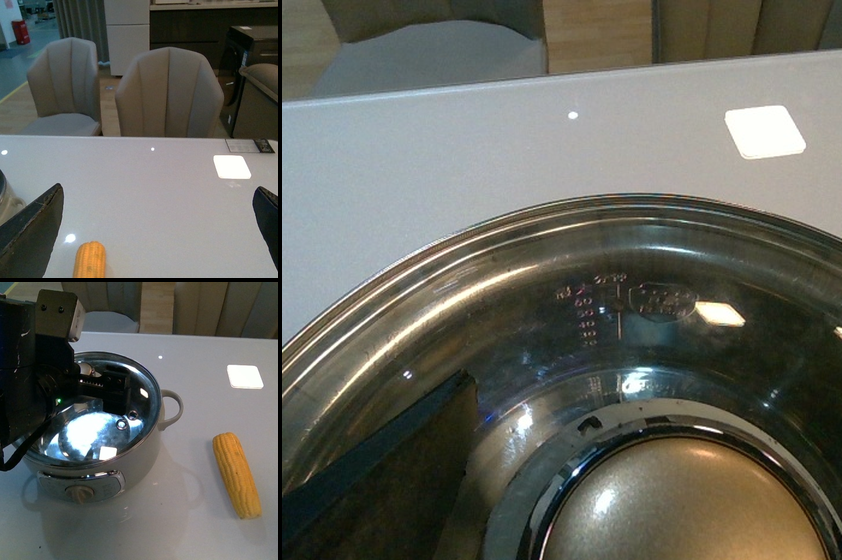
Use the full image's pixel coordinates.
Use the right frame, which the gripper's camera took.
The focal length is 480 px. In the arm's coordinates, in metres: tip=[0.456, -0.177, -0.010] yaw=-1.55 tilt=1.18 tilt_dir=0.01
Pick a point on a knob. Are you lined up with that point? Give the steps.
Knob: pixel (690, 506)
Going straight down, the gripper lands at: (631, 553)
Error right in the image ≈ 0.000 m
Error up in the image ≈ -0.025 m (measured in the arm's xy plane; from this camera angle, the point appears above the landing spot)
Image right, in the arm's axes = (cos(yaw), sin(yaw)) = (cos(-1.55), sin(-1.55)) = (0.021, -1.000)
Image up, in the arm's axes = (-sin(yaw), cos(yaw)) = (1.000, 0.021)
Move = error right · image right + error up · image up = 0.000 · (0.021, -1.000) + (-0.025) · (1.000, 0.021) = (-0.025, -0.001) m
Goal = tip + move = (0.456, -0.177) + (-0.025, -0.001) = (0.431, -0.178) m
Length of the move = √((-0.025)² + (-0.001)²) = 0.025 m
Lined up (within 0.02 m)? 0.025 ≥ 0.02, so no
